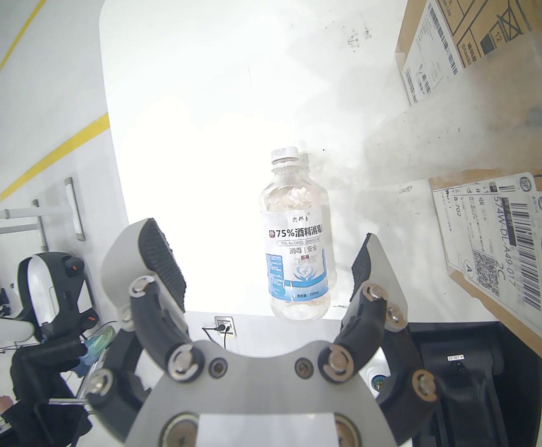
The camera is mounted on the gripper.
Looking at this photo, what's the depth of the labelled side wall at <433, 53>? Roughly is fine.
The labelled side wall at <433, 53> appears at a camera distance of 13 cm.
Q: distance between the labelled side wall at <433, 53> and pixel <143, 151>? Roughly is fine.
The straight-line distance between the labelled side wall at <433, 53> and pixel <143, 151> is 38 cm.
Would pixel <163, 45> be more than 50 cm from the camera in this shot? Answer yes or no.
no
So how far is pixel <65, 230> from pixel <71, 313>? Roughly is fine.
Straight-line distance, pixel <65, 230> to pixel <71, 313>: 64 cm.
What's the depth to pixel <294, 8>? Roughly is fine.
In this image, the depth of pixel <294, 8> is roughly 21 cm.
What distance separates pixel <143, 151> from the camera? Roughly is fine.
Relative to the camera, pixel <143, 151> sits at a depth of 33 cm.
